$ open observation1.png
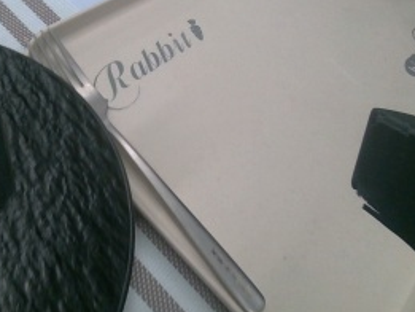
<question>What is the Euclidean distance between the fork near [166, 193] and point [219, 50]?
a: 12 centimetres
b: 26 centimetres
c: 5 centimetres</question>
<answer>a</answer>
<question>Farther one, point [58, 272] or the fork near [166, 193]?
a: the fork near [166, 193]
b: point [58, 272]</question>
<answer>a</answer>
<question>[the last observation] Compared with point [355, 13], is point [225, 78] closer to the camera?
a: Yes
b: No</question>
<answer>a</answer>
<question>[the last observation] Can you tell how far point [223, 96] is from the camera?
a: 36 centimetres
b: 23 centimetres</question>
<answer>b</answer>
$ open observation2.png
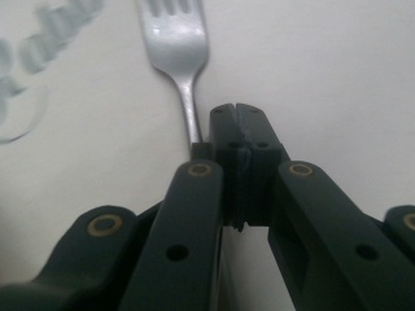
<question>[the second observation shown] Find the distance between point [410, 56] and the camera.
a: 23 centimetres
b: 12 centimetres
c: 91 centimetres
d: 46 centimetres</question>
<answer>b</answer>
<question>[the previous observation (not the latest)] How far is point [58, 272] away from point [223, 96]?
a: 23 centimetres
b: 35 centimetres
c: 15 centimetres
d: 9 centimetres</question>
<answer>c</answer>
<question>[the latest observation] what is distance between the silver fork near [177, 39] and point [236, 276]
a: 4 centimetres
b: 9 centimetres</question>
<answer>b</answer>
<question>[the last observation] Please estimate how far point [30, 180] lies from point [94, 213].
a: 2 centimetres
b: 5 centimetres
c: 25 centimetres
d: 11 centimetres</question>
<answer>b</answer>
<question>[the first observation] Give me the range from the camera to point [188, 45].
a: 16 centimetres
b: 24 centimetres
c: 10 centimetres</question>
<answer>b</answer>
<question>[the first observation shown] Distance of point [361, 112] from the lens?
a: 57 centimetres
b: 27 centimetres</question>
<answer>b</answer>
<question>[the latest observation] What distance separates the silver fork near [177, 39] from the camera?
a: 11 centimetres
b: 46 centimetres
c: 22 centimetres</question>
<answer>a</answer>
